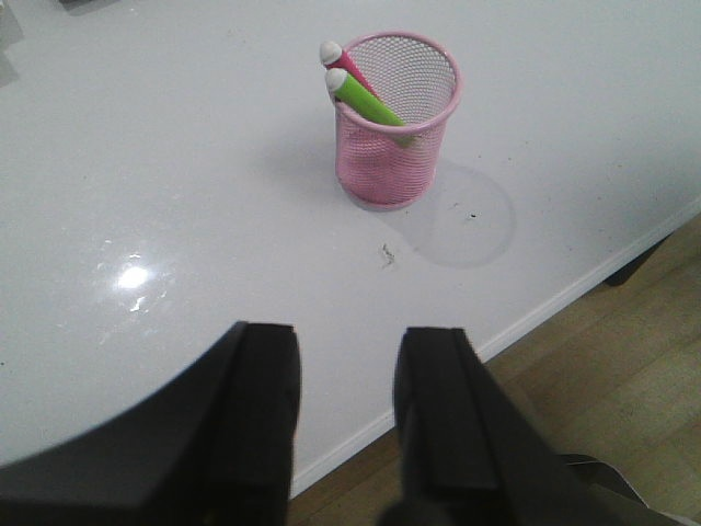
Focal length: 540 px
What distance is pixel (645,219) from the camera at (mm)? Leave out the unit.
414
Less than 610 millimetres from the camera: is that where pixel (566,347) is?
No.
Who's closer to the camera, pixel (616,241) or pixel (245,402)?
pixel (245,402)
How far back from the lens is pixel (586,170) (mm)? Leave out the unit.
435
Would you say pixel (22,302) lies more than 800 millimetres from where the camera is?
No.
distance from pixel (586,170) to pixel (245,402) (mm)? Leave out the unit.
412
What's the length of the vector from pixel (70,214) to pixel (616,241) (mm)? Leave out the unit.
416
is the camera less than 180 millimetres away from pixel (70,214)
No.
